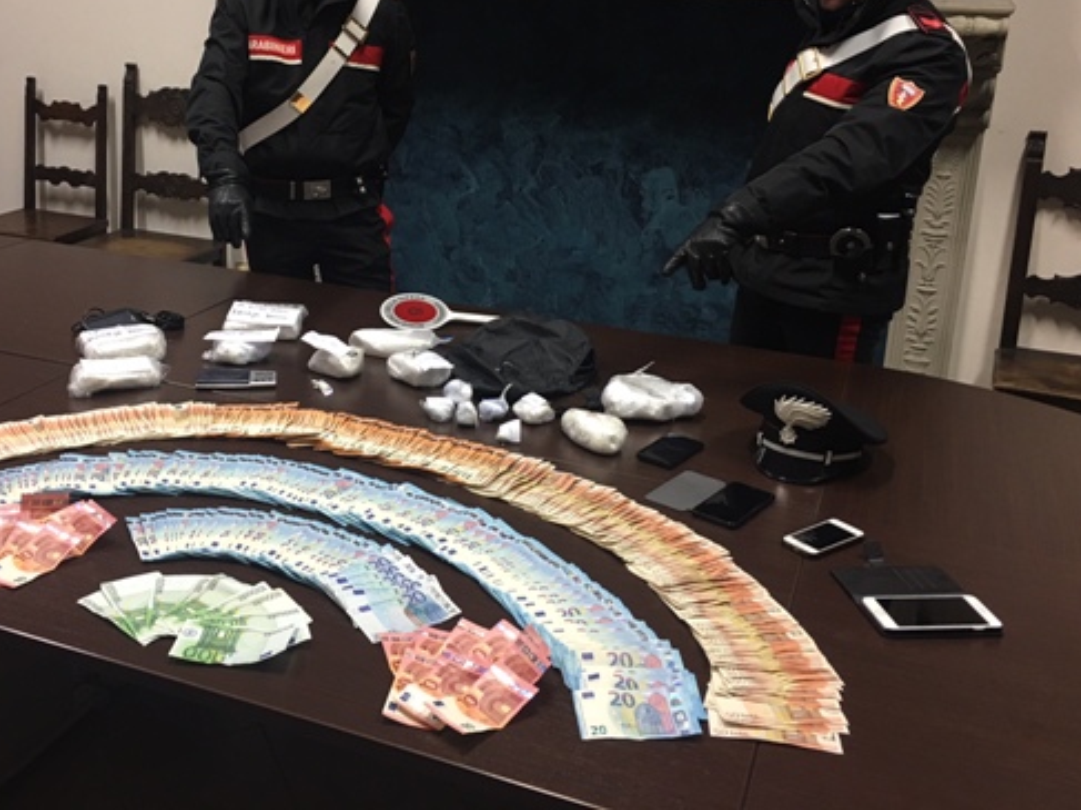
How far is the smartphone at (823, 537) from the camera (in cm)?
179.0
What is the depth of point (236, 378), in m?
2.352
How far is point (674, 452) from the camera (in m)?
2.082
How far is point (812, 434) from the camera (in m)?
1.985
